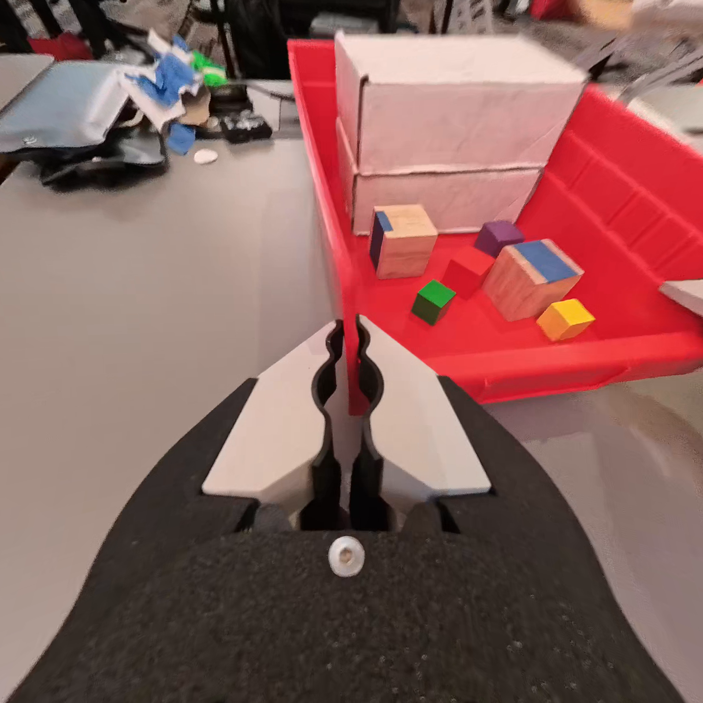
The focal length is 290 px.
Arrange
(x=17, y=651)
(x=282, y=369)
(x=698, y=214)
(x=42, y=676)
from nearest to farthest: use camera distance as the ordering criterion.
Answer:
(x=42, y=676) → (x=282, y=369) → (x=17, y=651) → (x=698, y=214)

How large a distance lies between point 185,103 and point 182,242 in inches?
8.75

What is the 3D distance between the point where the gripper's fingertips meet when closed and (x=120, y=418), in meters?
0.154

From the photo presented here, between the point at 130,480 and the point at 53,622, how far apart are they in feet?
0.198

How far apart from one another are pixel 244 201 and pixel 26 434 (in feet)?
0.815

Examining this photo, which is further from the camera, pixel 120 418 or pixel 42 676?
pixel 120 418

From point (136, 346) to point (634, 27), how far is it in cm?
51.1

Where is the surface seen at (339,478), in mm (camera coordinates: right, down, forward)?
(-7, 72, 167)

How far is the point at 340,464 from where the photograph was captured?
0.171m

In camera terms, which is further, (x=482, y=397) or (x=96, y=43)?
(x=96, y=43)

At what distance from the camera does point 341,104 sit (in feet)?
0.784

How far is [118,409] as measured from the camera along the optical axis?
0.602 ft

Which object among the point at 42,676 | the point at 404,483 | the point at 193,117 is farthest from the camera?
the point at 193,117

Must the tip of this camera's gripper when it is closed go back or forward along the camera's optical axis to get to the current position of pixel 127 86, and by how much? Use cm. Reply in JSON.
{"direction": "forward", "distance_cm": 16.1}

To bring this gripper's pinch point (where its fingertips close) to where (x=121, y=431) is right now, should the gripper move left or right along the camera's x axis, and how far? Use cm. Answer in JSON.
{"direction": "left", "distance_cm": 13.8}

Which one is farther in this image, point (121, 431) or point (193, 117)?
point (193, 117)

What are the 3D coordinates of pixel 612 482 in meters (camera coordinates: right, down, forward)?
(0.152, 0.076, 0.172)

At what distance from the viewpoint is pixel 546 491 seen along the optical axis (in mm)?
64

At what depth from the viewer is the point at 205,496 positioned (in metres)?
0.063

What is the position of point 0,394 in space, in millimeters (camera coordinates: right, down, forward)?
(-220, 27, 185)

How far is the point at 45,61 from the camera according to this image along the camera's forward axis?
402mm

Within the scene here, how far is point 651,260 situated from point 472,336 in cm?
11.3

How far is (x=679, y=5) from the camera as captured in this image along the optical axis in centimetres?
25.2

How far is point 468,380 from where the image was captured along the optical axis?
0.137 m

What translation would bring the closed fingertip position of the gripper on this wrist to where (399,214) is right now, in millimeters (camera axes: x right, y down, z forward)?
(36, -89, 69)

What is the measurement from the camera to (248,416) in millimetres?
81

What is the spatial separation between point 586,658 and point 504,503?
0.024 metres
